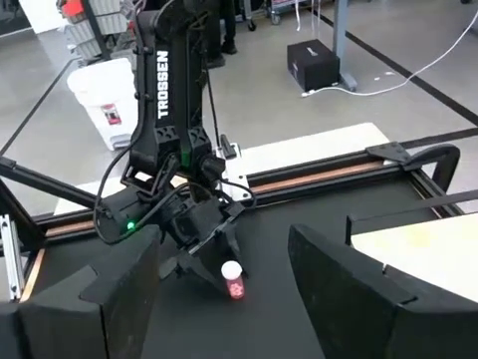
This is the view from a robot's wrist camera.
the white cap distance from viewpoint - 446 mm
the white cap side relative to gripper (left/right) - right
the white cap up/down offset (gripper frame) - down 213 mm
